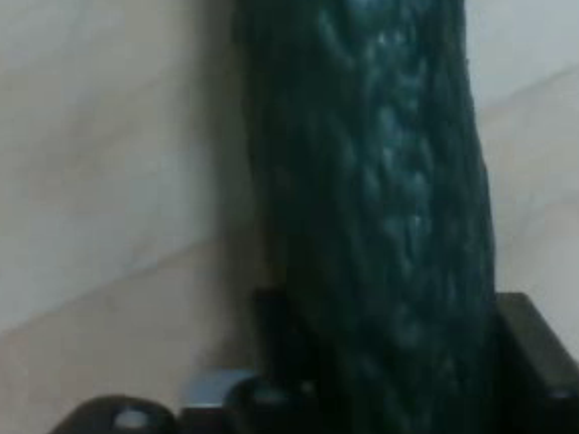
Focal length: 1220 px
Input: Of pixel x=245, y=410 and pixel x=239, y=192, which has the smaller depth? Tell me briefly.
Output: Pixel x=245, y=410.
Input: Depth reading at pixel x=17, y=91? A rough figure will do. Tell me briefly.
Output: Somewhere near 224 mm.
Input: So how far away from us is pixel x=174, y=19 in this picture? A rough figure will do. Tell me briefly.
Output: 229 mm, roughly.
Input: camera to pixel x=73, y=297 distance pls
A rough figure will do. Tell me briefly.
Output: About 222 mm from the camera.
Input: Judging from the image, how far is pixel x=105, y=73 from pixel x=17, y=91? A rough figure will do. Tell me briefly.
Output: Looks like 17 mm.
